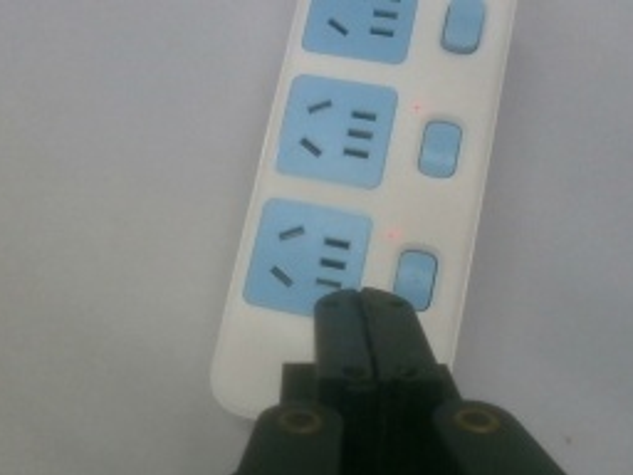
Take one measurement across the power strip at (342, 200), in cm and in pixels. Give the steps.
Real span ≈ 6.9 cm
Edges: (255, 185), (477, 225)
Apparent span = √((477 − 255)² + (225 − 185)²) = 226 px
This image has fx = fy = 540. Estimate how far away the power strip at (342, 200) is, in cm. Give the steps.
Depth = focal length × real span / apparent span = 540 × 6.9 / 226 = 16.5 cm
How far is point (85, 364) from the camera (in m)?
0.194
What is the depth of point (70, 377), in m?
0.193
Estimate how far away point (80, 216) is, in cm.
20.2
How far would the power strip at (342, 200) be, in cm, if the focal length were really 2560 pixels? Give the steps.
Depth = focal length × real span / apparent span = 2560 × 6.9 / 226 = 78.2 cm
